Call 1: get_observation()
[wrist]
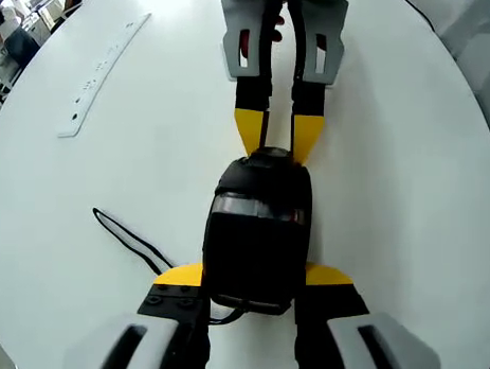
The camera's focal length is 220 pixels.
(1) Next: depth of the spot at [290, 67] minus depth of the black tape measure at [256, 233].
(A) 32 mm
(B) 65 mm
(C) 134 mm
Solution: (C) 134 mm
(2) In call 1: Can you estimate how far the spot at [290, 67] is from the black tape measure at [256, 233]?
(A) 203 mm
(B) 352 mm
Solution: (A) 203 mm
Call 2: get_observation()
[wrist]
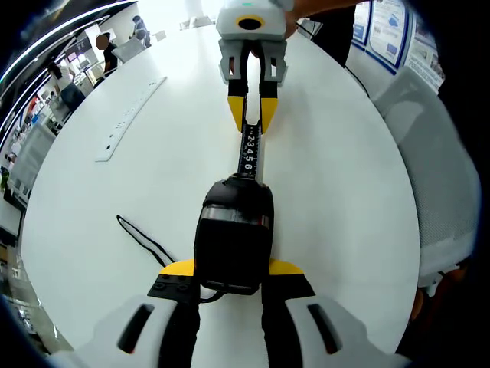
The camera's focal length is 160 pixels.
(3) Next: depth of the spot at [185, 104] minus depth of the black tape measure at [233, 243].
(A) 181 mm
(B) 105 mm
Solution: (A) 181 mm
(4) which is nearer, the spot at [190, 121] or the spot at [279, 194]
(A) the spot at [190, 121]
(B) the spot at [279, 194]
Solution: (B) the spot at [279, 194]
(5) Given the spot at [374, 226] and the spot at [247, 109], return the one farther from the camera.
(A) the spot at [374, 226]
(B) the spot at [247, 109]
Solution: (B) the spot at [247, 109]
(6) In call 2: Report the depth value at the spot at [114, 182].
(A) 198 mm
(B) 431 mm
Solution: (A) 198 mm
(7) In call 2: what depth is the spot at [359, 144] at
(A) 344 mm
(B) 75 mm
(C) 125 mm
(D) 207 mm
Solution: (D) 207 mm
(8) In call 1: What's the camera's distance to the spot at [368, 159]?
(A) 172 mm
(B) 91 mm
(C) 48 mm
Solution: (A) 172 mm
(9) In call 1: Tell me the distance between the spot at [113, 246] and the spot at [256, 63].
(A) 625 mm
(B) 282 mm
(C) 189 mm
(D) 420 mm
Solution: (C) 189 mm
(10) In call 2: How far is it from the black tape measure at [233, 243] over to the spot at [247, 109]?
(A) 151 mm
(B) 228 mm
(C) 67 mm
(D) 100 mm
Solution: (B) 228 mm
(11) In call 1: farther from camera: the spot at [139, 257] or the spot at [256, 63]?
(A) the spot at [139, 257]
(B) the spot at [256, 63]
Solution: (A) the spot at [139, 257]
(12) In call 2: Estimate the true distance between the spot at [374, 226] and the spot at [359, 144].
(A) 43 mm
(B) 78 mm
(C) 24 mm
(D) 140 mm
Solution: (D) 140 mm
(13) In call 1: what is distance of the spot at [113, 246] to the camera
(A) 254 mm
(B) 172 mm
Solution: (B) 172 mm
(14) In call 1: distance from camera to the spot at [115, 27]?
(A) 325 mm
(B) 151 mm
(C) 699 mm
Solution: (A) 325 mm
